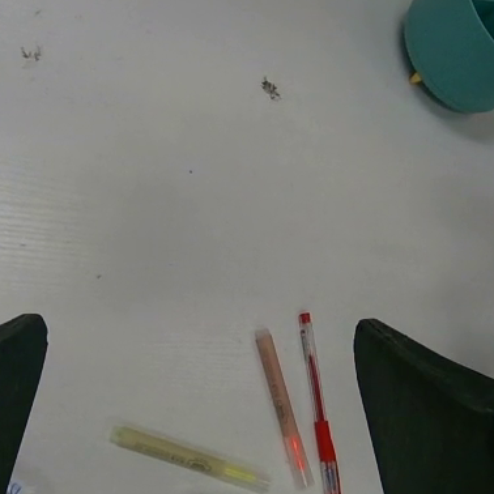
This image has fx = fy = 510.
Which half of the picture (left or right) would you mask so that the yellow pen at pixel (156, 446) stays visible?
Answer:
Right
From the camera's view, can you rule out the yellow pen at pixel (156, 446) being to the left of the red pen at pixel (332, 489)?
Answer:
No
If the camera pans steadily, which direction, left or right, keeps the red pen at pixel (332, 489) in view the longest?
Answer:
Right
